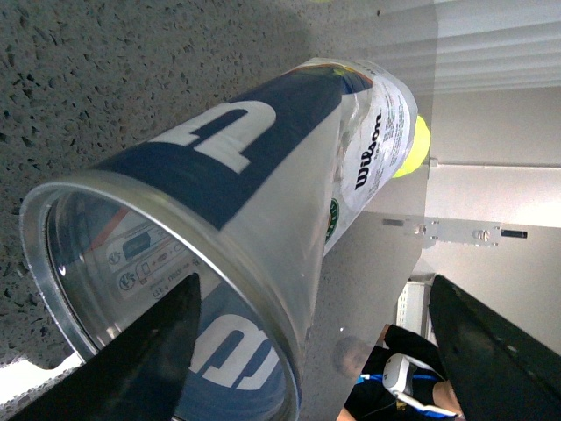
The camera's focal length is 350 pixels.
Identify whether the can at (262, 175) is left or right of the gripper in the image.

Easy: left.

